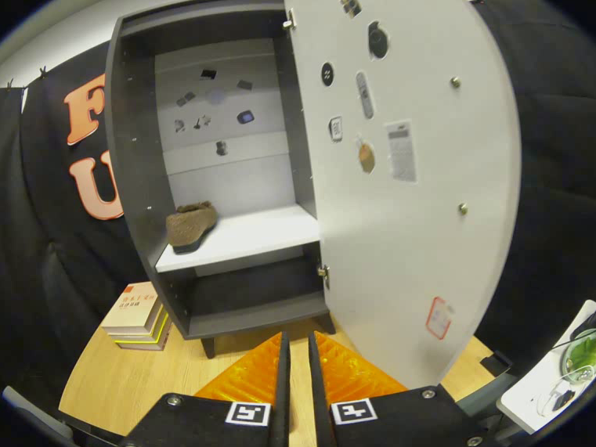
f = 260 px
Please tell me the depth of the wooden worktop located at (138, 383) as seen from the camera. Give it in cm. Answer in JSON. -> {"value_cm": 39.6}
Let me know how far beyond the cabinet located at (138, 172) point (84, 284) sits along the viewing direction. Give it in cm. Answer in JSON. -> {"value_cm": 31.4}
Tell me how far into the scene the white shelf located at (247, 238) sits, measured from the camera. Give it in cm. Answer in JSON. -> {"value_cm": 51.2}
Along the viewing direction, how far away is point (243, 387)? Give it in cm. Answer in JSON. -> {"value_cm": 8.3}
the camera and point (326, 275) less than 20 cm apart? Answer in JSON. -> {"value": false}
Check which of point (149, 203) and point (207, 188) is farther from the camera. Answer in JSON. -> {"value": "point (207, 188)"}
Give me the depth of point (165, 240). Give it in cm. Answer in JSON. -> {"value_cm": 51.3}
